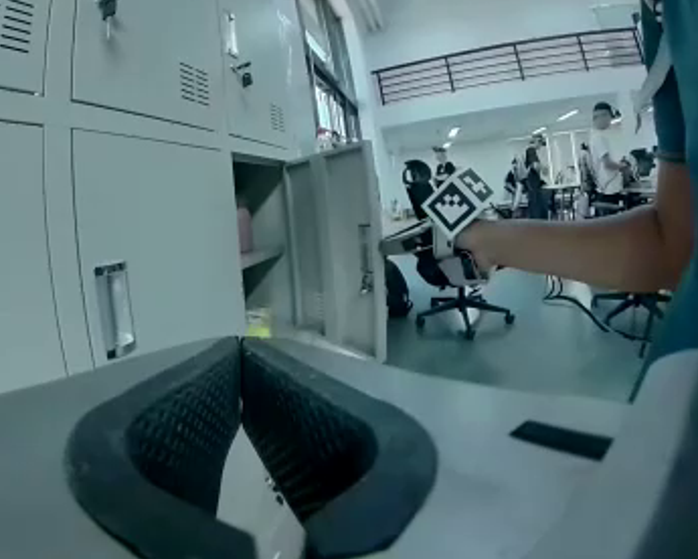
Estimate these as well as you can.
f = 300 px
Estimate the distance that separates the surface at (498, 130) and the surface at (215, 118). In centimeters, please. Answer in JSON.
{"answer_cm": 686.2}
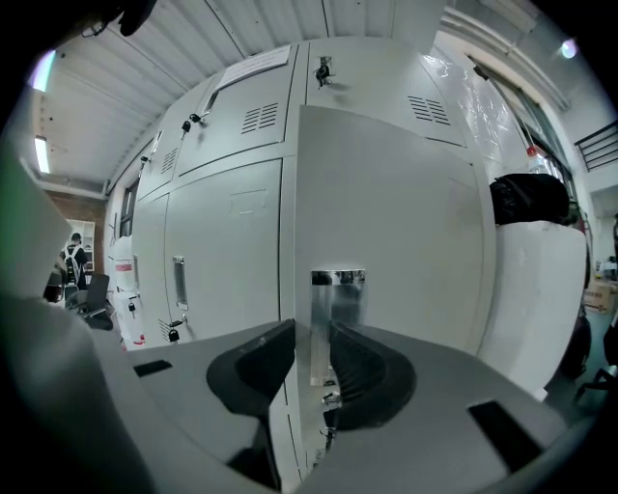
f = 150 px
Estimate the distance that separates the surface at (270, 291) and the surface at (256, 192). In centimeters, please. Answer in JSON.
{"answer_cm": 14.3}
